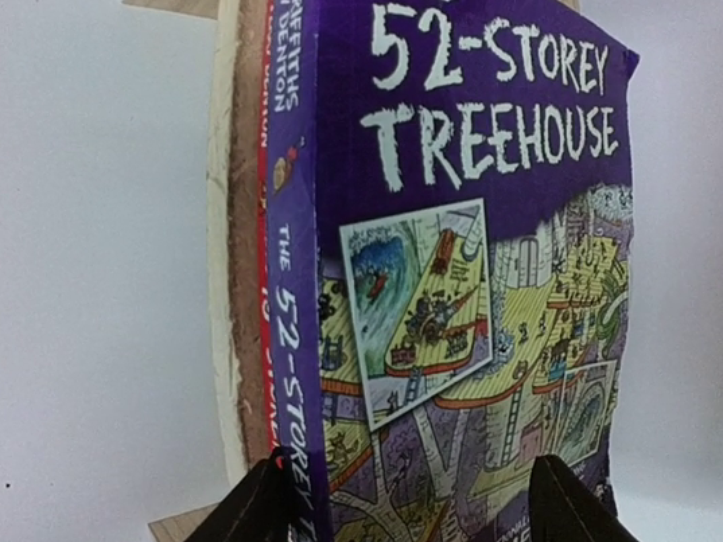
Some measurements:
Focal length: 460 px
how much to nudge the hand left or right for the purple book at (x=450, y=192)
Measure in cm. Roughly 0.9cm to the right for the purple book at (x=450, y=192).
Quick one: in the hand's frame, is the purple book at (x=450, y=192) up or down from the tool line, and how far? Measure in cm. It's 5.8cm up.
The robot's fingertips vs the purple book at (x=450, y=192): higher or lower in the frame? The robot's fingertips are lower in the frame.
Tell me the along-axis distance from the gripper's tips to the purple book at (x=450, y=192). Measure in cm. Something like 2.6cm.
